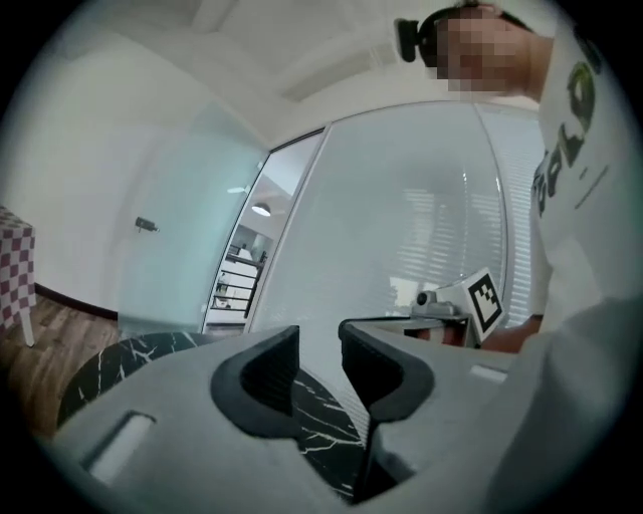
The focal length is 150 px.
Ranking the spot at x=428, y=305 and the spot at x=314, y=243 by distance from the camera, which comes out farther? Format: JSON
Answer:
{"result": "spot at x=314, y=243"}
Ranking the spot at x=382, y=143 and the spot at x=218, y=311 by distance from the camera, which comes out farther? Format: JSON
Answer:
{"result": "spot at x=218, y=311"}
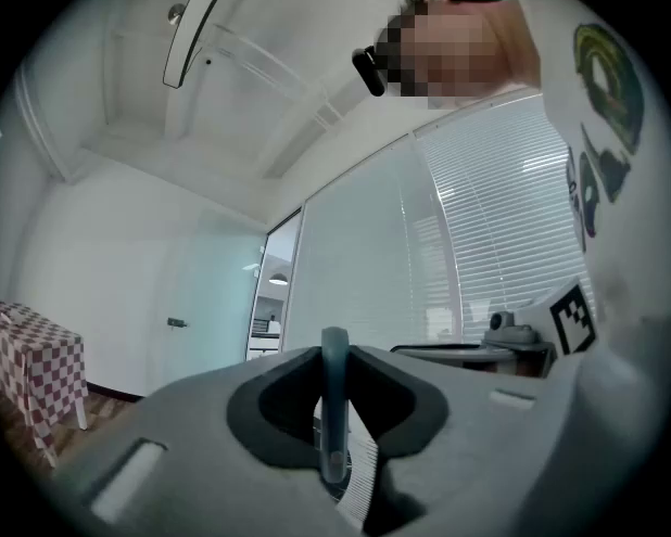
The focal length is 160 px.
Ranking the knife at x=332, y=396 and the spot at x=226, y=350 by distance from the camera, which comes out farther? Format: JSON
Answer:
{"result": "spot at x=226, y=350"}
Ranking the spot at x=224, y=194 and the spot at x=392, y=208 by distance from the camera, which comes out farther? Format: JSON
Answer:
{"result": "spot at x=224, y=194"}
